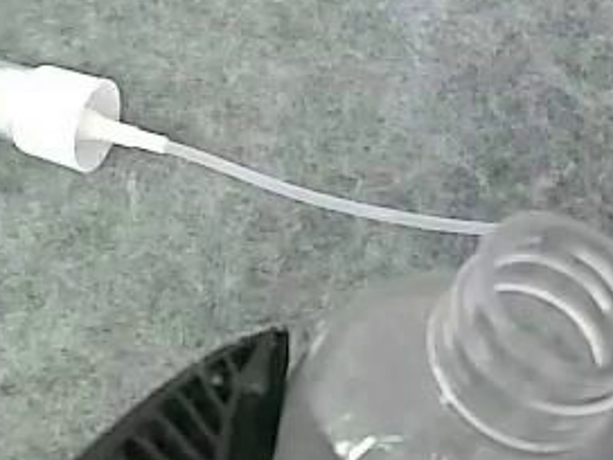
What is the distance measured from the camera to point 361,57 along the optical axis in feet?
0.936

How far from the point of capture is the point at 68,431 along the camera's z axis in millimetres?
248

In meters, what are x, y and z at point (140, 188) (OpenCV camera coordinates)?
(-0.043, -0.011, 0.272)

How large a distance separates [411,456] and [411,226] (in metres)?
0.149

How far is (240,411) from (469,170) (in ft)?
0.530

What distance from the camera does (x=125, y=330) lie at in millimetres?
257

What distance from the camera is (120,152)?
0.906 feet

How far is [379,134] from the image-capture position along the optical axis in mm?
276

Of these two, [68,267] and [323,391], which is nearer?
[323,391]

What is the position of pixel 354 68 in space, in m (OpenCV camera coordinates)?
(0.013, -0.045, 0.284)

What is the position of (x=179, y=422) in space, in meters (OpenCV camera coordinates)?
(-0.014, 0.022, 0.119)

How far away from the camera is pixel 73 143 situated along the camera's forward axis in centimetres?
26.1

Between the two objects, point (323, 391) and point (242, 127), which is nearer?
point (323, 391)

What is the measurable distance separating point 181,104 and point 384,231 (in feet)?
0.218

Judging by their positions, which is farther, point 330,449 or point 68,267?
point 68,267

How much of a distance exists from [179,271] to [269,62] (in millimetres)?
66

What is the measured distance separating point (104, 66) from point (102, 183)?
3.6 centimetres

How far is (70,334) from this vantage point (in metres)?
0.257

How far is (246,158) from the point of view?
27.5cm

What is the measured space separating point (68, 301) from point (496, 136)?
11.9 cm

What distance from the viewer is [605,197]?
0.265 metres
